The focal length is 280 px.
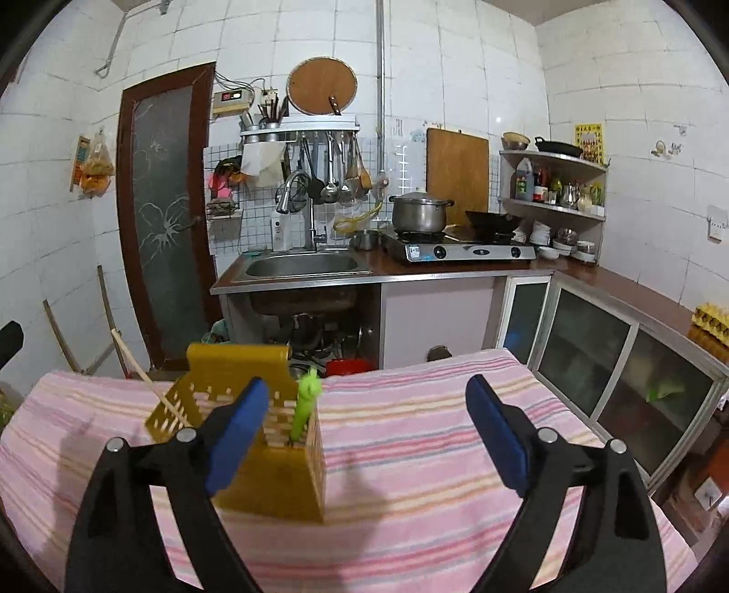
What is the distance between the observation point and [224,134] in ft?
3.732

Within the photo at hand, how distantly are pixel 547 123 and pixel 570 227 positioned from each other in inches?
33.24

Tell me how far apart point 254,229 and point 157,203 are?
634 millimetres

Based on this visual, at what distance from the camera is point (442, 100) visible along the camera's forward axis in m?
1.306

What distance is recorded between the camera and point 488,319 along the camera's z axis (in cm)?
128.1

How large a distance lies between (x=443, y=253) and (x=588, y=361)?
90.0 cm

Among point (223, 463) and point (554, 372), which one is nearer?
point (223, 463)

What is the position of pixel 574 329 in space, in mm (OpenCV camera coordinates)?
(1023, 144, 1092)

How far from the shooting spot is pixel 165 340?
1.482 m

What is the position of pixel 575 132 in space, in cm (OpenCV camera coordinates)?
(145.7, -115.5, 127.3)

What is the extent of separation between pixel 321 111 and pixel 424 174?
665mm

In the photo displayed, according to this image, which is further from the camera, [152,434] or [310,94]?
[310,94]

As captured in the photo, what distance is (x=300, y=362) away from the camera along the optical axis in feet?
4.298

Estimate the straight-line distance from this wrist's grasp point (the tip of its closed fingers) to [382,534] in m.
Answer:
0.206

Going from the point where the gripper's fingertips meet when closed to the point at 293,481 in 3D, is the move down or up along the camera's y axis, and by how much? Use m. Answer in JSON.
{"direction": "down", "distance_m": 0.110}

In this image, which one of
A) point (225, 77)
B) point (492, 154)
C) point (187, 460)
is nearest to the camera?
point (187, 460)

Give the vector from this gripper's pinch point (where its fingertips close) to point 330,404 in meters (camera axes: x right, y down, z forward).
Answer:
(-0.051, 0.112, 0.250)

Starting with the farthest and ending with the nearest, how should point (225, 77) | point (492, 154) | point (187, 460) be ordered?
point (492, 154)
point (225, 77)
point (187, 460)

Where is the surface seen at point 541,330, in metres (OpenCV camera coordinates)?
(0.941, 0.166, 1.292)

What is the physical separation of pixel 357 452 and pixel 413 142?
1.525m

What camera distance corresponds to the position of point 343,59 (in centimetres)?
111.5

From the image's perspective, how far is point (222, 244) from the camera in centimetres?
134.9

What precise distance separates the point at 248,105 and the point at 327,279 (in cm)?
103.7

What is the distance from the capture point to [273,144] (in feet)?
3.703

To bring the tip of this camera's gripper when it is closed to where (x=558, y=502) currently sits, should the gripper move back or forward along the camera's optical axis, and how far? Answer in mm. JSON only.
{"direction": "back", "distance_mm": 87}

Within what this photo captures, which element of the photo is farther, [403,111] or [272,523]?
[403,111]

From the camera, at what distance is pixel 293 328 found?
4.621 ft
